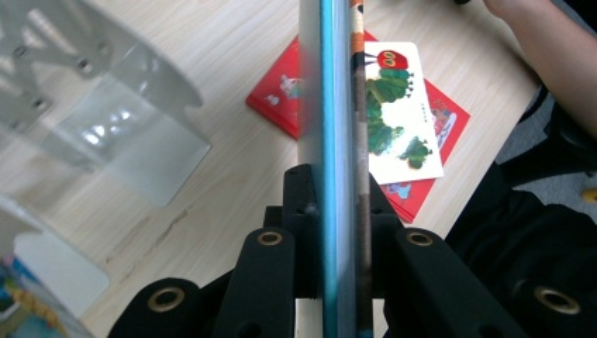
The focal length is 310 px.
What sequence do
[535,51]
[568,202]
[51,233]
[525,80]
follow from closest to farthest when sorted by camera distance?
[51,233] → [535,51] → [525,80] → [568,202]

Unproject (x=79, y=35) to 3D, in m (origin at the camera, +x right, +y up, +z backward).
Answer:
(-0.182, 0.111, -0.252)

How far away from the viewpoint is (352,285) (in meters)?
0.068

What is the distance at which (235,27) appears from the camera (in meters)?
0.369

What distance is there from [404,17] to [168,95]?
342mm

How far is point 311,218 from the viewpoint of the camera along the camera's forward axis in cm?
8.1

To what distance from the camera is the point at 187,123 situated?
33.3 cm

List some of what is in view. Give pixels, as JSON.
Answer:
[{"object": "clear plastic stand", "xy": [127, 133]}]

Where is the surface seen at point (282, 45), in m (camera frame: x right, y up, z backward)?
(-0.020, 0.153, -0.378)

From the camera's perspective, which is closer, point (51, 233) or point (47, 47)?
point (47, 47)

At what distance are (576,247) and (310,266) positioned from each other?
1.695 feet

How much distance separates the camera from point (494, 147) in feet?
1.391

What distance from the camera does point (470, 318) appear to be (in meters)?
0.049

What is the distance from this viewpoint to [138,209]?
1.032 feet

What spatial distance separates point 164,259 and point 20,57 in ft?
0.690

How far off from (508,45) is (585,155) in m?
0.204

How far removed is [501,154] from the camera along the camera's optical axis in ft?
4.205

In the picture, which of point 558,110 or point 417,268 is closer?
point 417,268
